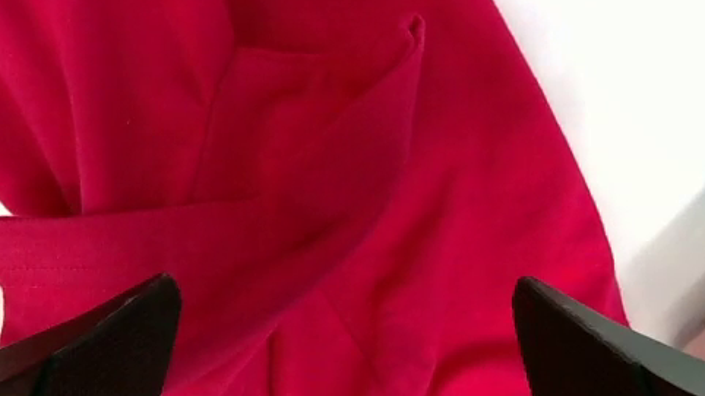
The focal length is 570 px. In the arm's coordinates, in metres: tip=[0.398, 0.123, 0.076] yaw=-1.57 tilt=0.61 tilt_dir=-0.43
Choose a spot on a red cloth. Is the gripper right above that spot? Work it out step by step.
Red cloth: at (244, 82)
Spot straight below the gripper: (317, 246)
Error right in the image ≈ -0.018 m
Error up in the image ≈ 0.048 m
Image right, in the arm's axes = (cos(yaw), sin(yaw)) = (cos(-1.57), sin(-1.57)) = (0.001, -1.000)
Image up, in the arm's axes = (-sin(yaw), cos(yaw)) = (1.000, 0.001)
Move = error right · image right + error up · image up = -0.018 · (0.001, -1.000) + 0.048 · (1.000, 0.001) = (0.048, 0.018) m
New position = tip + move = (0.398, 0.123) + (0.048, 0.018) = (0.446, 0.141) m
Length of the move = √(0.048² + 0.018²) = 0.051 m
Lined up (within 0.02 m)? 0.051 ≥ 0.02, so no
